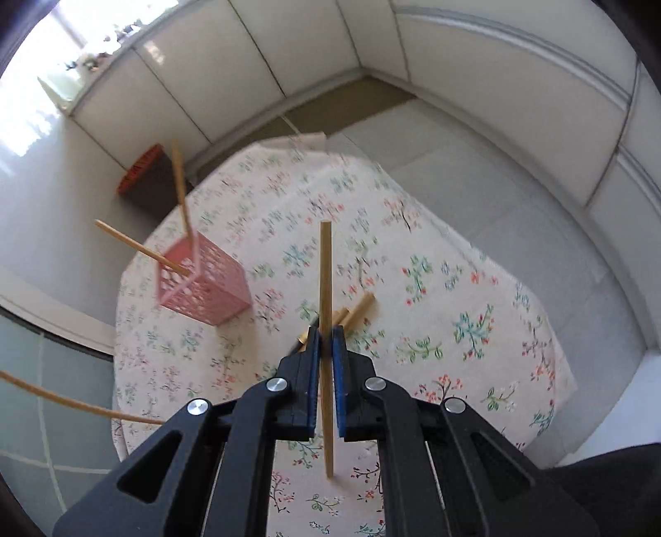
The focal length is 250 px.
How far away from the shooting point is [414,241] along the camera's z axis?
0.273 metres

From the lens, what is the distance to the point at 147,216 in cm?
92.9

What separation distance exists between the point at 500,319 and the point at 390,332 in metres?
0.114

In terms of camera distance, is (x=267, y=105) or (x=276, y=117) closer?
(x=267, y=105)

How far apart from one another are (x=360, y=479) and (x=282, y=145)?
579mm

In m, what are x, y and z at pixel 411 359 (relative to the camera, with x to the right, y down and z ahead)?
(0.082, 0.082, 0.223)

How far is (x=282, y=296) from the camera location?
0.302 meters

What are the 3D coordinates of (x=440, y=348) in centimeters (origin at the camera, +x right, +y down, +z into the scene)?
(10.9, 7.2, 21.8)

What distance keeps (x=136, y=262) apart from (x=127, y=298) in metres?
0.087

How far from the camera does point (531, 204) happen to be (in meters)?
0.485

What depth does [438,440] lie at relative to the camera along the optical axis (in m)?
0.060

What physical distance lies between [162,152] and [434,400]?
1095mm

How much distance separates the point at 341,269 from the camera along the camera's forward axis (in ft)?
0.952

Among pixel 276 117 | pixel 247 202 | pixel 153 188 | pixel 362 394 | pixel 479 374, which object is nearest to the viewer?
pixel 362 394

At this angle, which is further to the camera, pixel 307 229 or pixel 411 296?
pixel 307 229

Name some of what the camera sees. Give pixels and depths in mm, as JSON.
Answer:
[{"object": "latticed pink basket", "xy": [206, 289], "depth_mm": 249}]

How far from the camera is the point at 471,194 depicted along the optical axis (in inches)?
21.95

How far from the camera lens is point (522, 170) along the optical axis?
1.731ft
